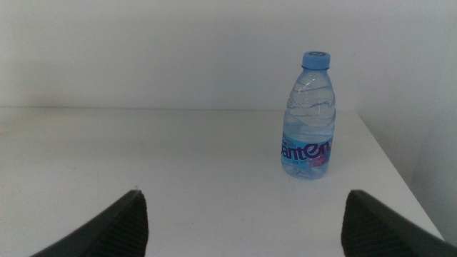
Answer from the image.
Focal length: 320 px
<question>Along the gripper's forward direction, how far do the fingertips have left to the bottle seen at (308, 126)? Give it in inches. A rough figure will do.</question>
<answer>Still 11 in.</answer>
<question>Along the gripper's forward direction, how far do the fingertips have left to the blue cap seen at (316, 59)? Give it in inches. A rough figure will do.</question>
<answer>Still 11 in.</answer>
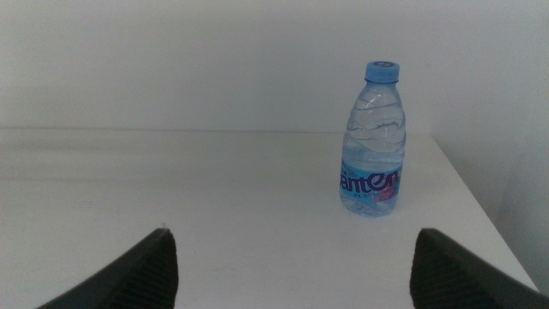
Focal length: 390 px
<question>Along the gripper's forward direction, how far do the fingertips have left to the bottle seen at (374, 140)? Give it in inches. A rough figure will do.</question>
<answer>Still 11 in.</answer>
<question>Along the gripper's forward direction, how far do the fingertips have left to the blue cap seen at (382, 69)? Give it in inches. A rough figure will do.</question>
<answer>Still 11 in.</answer>
